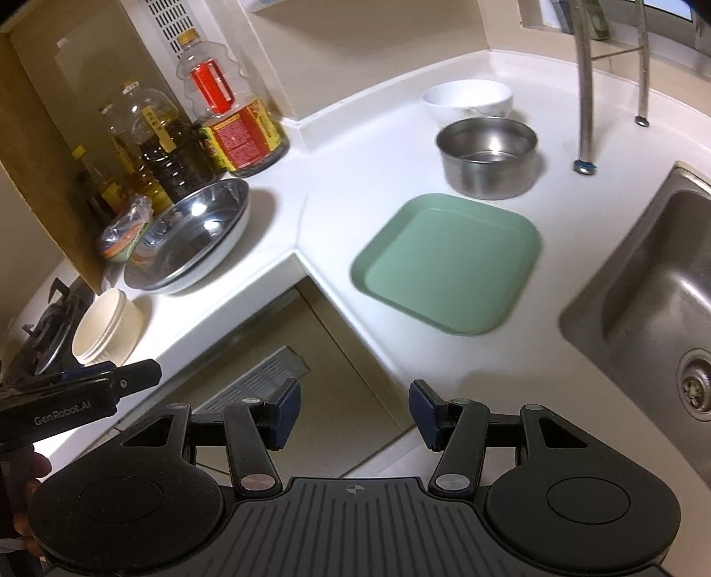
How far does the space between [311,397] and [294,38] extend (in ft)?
1.990

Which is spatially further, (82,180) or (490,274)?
(82,180)

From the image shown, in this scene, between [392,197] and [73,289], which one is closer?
[392,197]

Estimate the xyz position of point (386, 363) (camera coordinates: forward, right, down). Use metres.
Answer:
(0.242, 0.024, 0.041)

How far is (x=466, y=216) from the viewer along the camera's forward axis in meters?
0.302

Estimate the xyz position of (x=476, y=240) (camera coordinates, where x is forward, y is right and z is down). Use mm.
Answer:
(283, 110, -60)

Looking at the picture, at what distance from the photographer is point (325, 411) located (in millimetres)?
635

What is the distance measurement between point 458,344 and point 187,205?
448 millimetres

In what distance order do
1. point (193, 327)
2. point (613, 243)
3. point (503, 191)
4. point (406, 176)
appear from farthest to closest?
point (406, 176) > point (193, 327) > point (503, 191) > point (613, 243)

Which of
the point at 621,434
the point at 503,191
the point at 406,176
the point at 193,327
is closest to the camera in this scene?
the point at 621,434

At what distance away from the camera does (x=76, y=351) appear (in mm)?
332

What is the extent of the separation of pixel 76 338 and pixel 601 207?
67.2 cm

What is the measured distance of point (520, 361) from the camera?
0.209 metres

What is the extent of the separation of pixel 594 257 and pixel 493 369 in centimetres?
14.5

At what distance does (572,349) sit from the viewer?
0.199 m

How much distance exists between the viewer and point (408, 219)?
1.053ft

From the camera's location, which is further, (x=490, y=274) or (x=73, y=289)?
(x=73, y=289)

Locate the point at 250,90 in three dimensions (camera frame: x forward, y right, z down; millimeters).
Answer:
(449, -173, -361)

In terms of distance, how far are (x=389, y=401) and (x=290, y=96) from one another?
2.180ft

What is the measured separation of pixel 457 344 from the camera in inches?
9.14

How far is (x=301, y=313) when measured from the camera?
446 millimetres

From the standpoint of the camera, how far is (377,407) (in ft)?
2.448

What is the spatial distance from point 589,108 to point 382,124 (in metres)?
0.347
